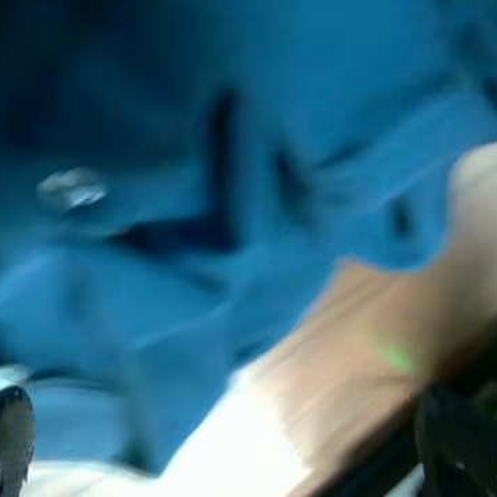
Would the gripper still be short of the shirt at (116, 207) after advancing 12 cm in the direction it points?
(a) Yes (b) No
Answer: b
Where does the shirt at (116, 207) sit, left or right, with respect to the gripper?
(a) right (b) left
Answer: b
